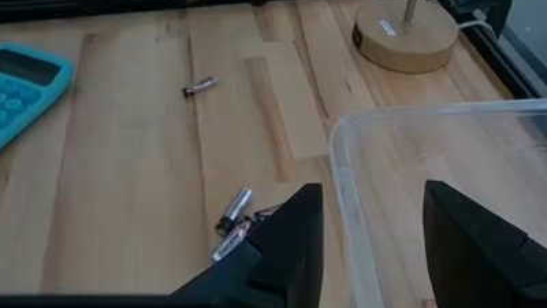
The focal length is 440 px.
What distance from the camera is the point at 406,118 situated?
0.307 m

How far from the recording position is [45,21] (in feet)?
2.079

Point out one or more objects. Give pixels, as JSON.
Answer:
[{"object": "clear tub", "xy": [536, 203]}]

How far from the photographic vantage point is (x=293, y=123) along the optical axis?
0.505m

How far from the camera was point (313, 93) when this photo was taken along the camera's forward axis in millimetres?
537

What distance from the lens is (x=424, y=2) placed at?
611 millimetres

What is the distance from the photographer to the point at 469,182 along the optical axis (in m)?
0.448

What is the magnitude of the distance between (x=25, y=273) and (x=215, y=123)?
0.724 ft

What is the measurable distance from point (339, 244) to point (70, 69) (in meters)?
0.366

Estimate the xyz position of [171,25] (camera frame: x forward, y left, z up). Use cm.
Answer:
(62.8, 14.0, 18.0)

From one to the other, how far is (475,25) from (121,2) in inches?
19.80

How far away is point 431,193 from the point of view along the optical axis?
0.096 metres

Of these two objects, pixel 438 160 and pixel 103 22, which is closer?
pixel 438 160

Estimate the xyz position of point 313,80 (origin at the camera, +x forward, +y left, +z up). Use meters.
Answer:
(0.552, -0.051, 0.093)

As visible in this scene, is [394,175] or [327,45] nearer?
[394,175]

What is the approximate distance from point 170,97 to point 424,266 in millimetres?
335

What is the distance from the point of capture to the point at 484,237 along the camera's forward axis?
2.82 inches

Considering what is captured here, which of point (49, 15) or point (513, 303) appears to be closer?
point (513, 303)
